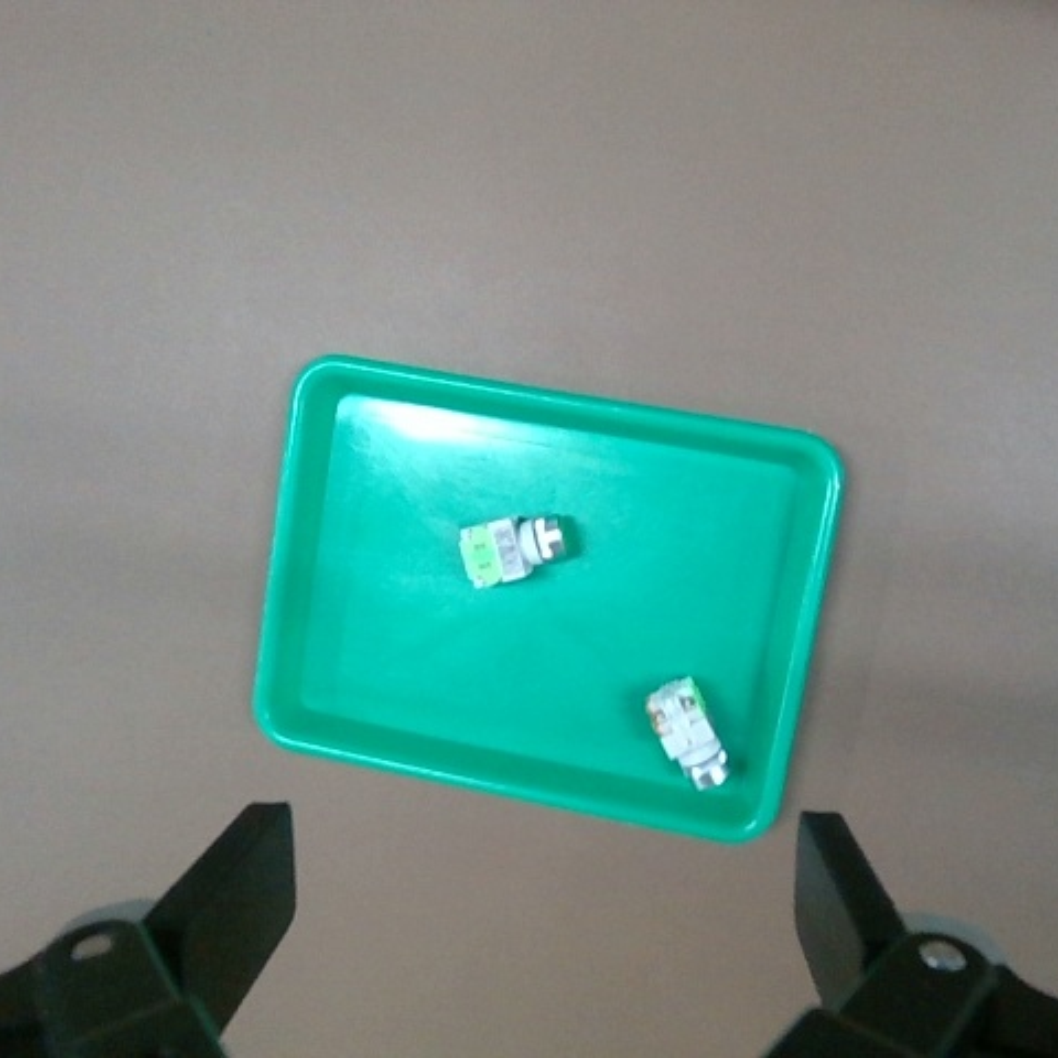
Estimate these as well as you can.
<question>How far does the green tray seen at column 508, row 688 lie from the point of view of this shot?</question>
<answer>55.3 centimetres</answer>
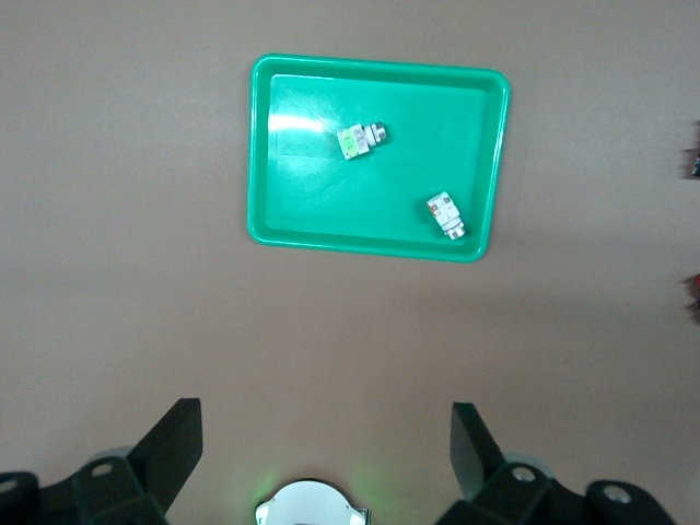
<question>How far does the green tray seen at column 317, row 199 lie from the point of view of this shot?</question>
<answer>61.0 centimetres</answer>
